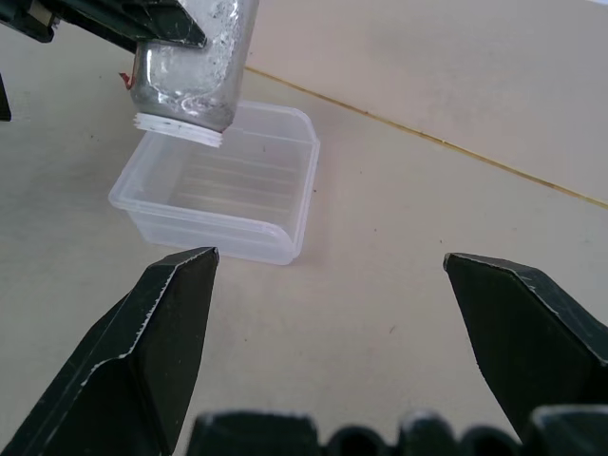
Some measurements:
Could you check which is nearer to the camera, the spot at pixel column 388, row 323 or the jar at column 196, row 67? jar at column 196, row 67
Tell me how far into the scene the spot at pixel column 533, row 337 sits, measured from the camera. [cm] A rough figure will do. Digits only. 7
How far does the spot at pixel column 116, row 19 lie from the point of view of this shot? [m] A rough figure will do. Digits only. 0.14
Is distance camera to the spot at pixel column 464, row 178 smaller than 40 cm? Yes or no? yes
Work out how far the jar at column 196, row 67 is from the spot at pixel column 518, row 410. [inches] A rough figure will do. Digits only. 6
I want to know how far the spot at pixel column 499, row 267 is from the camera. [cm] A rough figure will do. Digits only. 8
